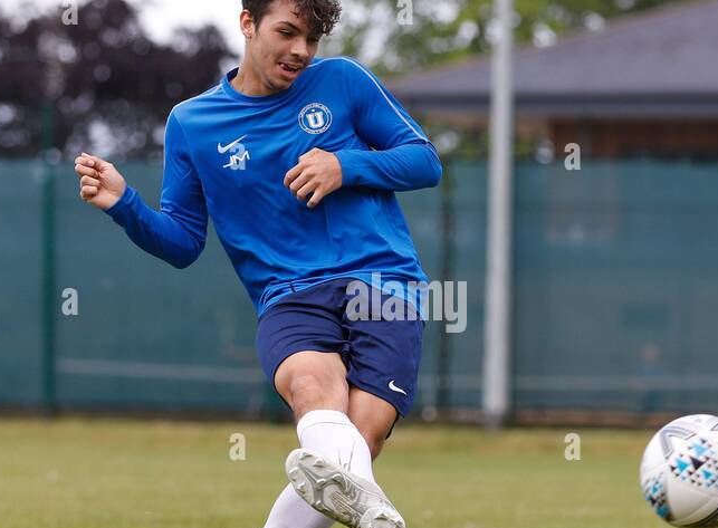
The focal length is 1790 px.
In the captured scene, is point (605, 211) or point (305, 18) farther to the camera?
point (605, 211)

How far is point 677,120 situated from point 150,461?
13.0 meters

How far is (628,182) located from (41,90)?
54.3 ft

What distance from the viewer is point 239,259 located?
606 centimetres

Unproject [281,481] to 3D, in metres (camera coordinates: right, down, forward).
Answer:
(-0.60, 1.69, 13.91)

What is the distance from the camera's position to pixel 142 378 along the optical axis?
2085cm

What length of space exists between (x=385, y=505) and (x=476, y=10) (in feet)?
105

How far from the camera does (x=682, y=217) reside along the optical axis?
790 inches

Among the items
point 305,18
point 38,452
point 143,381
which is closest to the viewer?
point 305,18

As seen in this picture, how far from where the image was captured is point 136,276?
2091cm

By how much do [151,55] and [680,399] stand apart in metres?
17.2

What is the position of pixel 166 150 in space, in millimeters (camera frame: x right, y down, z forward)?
(-671, -397, 6318)

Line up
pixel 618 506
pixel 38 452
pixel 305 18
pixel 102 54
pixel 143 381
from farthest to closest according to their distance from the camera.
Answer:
pixel 102 54, pixel 143 381, pixel 38 452, pixel 618 506, pixel 305 18

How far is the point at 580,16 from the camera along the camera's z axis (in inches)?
1611

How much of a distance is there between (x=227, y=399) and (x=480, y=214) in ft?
11.8

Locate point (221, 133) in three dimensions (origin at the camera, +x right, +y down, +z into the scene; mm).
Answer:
(-455, -432, 5989)

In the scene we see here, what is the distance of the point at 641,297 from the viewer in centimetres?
1995

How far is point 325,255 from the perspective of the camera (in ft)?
19.4

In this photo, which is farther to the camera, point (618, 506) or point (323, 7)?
point (618, 506)

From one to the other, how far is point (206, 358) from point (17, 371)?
2.27 metres

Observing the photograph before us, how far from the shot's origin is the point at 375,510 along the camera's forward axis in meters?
5.05

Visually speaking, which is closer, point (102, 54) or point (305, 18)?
point (305, 18)

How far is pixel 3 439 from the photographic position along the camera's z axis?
19.3 meters
